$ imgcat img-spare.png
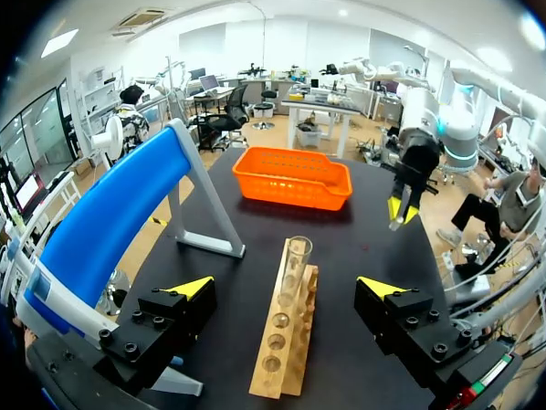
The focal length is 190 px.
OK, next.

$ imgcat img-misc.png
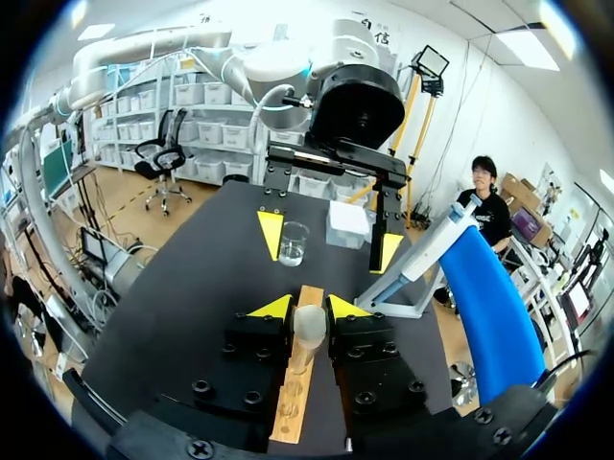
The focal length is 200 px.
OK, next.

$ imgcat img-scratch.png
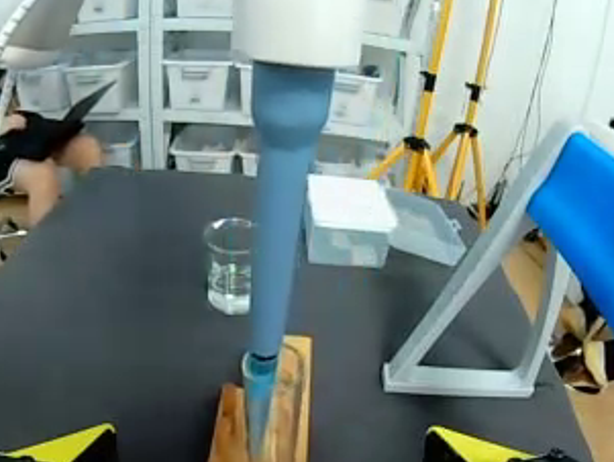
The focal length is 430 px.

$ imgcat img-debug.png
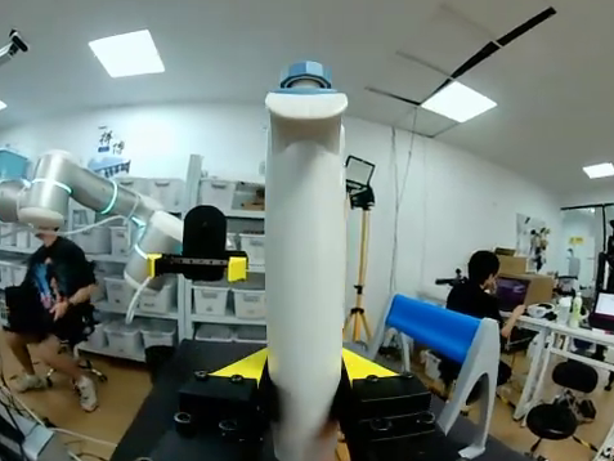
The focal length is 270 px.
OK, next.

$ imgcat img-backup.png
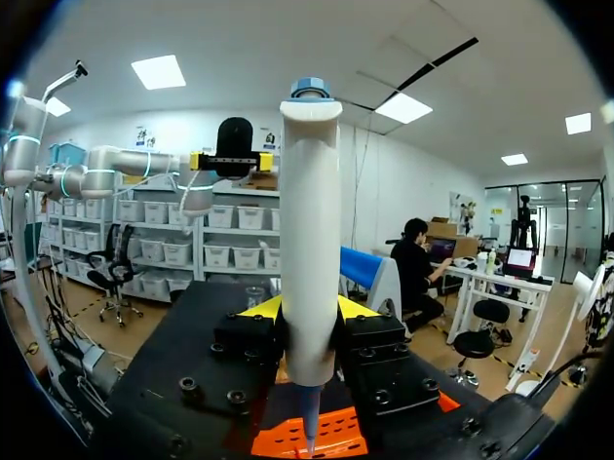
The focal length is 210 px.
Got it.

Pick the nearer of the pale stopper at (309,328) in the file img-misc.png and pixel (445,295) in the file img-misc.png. pale stopper at (309,328) in the file img-misc.png
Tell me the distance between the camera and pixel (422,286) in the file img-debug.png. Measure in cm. 292.7
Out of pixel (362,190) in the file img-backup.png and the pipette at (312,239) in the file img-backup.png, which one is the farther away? pixel (362,190) in the file img-backup.png
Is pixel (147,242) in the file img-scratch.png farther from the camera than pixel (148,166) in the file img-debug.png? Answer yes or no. no
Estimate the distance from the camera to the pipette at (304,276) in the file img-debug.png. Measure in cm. 7.5
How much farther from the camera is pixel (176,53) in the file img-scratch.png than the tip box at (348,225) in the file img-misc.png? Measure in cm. 130.9
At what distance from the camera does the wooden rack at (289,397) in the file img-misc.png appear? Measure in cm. 16.7
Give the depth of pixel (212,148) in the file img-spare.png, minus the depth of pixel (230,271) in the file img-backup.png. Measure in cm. 39.4
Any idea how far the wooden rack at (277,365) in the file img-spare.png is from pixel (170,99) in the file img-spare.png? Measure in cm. 301.9
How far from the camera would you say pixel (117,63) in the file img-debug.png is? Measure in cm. 160.3
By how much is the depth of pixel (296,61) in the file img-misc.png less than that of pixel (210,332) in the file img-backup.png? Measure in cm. 26.5
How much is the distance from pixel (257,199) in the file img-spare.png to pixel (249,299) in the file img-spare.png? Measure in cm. 27.1
